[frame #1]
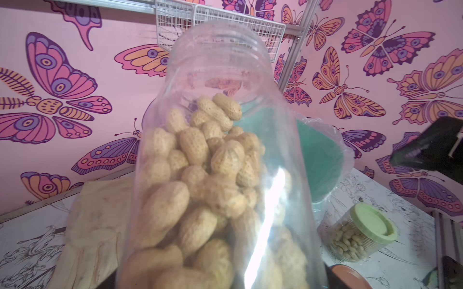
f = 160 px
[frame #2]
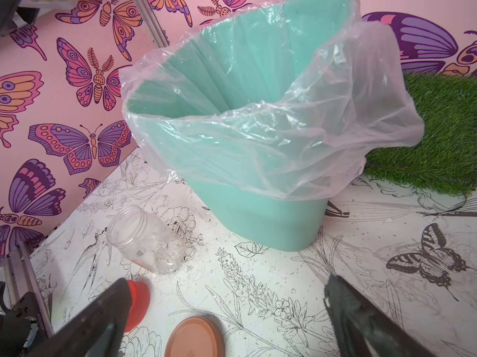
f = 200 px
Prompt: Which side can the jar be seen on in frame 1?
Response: Right

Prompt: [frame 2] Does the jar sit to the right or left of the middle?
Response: Left

